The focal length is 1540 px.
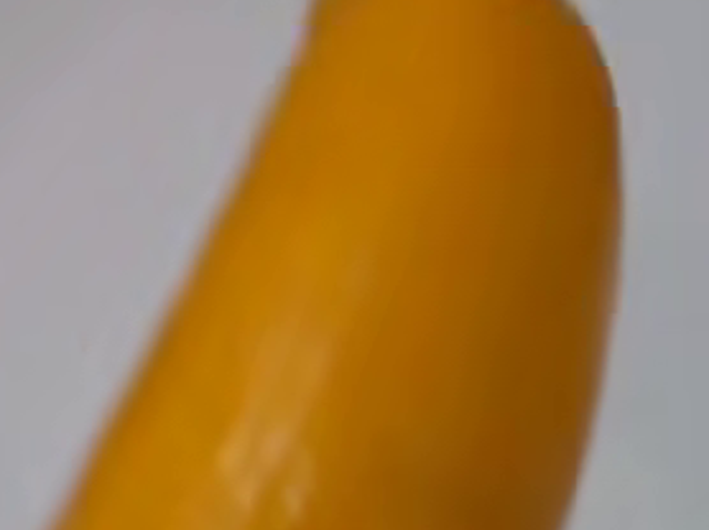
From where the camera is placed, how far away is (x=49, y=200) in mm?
510

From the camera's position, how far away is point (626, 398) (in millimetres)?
391

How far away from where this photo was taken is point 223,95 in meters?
0.52

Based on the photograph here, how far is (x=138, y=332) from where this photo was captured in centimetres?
45.7

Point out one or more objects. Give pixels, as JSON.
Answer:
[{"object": "banana", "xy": [289, 518]}]

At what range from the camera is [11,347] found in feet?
1.54

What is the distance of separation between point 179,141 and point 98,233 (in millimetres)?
43

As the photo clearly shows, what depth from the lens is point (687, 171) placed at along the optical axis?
0.44 m

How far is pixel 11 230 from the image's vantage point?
50.5cm

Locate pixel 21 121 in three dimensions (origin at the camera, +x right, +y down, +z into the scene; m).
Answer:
(-0.113, -0.049, 0.543)

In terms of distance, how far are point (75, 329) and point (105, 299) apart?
0.044ft

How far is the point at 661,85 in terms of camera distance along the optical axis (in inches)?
18.31

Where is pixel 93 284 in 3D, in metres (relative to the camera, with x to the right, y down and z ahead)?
(-0.080, 0.006, 0.478)
